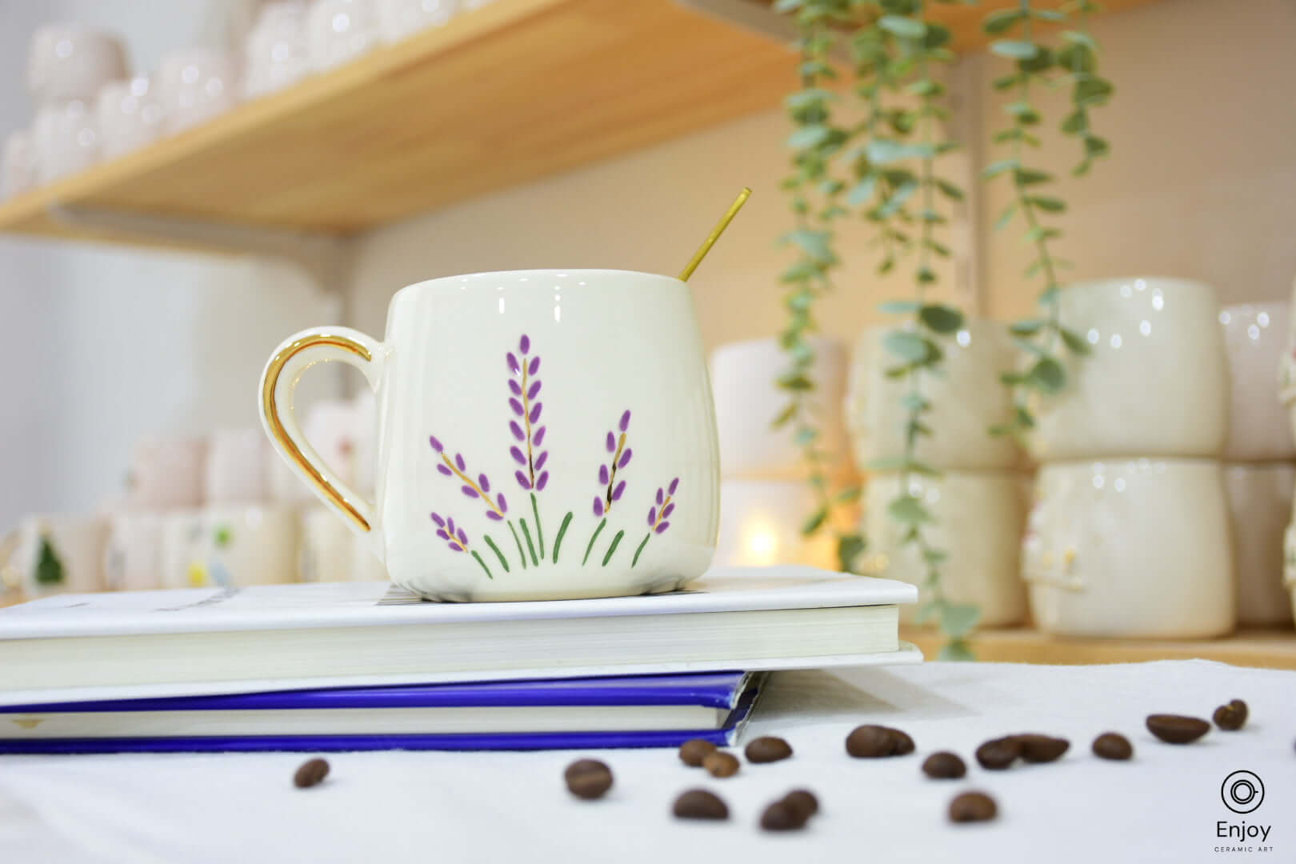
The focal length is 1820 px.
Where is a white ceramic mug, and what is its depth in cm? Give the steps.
Position in the image: (522, 437)
Edges: (261, 406), (716, 456)
Size in the image = sqrt((716 - 261)^2 + (456 - 406)^2) = 458 px
Actual size ≈ 12.6 cm
Distance from the camera = focal length * actual size / size in the image = 1820 * 12.6 / 458 = 50.1 cm
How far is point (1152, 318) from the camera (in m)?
0.735
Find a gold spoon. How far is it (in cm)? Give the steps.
Position in the image: (714, 234)
Edges: (681, 280), (748, 190)
Size in the image = sqrt((748 - 681)^2 + (280 - 190)^2) = 112 px
Actual size ≈ 3.4 cm
Distance from the camera = focal length * actual size / size in the image = 1820 * 3.4 / 112 = 55.2 cm
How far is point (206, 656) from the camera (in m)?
0.464
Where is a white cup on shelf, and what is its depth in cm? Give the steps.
Position in the image: (1130, 548)
Edges: (1024, 541), (1231, 558)
Size in the image = sqrt((1231 - 1024)^2 + (558 - 541)^2) = 208 px
Actual size ≈ 8.5 cm
Distance from the camera = focal length * actual size / size in the image = 1820 * 8.5 / 208 = 74.4 cm
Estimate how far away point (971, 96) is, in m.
0.953
